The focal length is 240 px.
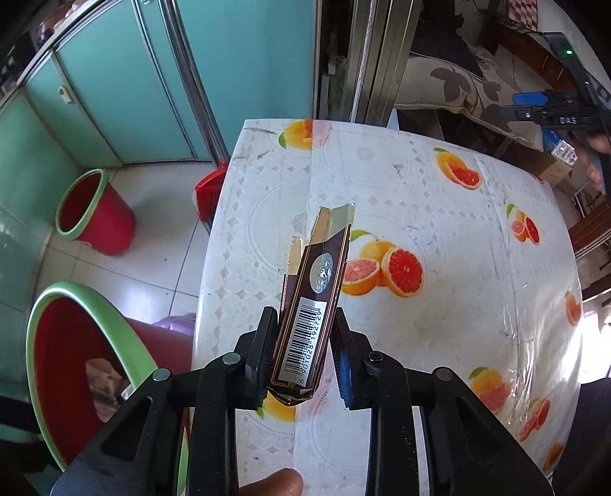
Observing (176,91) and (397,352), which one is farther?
(176,91)

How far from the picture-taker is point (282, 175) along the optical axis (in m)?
0.212

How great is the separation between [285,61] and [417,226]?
18.12 inches

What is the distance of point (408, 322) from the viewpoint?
0.534 ft

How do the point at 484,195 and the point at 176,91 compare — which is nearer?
the point at 484,195

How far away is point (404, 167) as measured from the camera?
21.8 cm

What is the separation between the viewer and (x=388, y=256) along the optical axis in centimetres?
18.3

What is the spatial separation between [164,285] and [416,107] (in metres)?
0.813

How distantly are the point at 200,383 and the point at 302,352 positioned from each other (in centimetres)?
4.2

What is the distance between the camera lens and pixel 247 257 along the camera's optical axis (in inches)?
7.16

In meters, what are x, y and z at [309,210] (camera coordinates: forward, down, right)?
(0.198, -0.035, 0.007)

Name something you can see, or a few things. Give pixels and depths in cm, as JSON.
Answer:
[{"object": "red dustpan", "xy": [207, 190], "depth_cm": 55.8}, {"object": "empty dark brown cigarette pack", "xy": [311, 306], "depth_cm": 9.7}, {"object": "table", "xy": [438, 335], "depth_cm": 15.8}]

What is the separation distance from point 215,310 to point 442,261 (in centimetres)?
19.4

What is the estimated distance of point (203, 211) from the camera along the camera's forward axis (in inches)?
23.72

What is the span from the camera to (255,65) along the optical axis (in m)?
0.402

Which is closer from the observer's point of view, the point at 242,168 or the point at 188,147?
the point at 242,168

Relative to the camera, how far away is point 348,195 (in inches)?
8.03

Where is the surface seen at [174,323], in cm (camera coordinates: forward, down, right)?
(37.1, 13.2, -23.2)
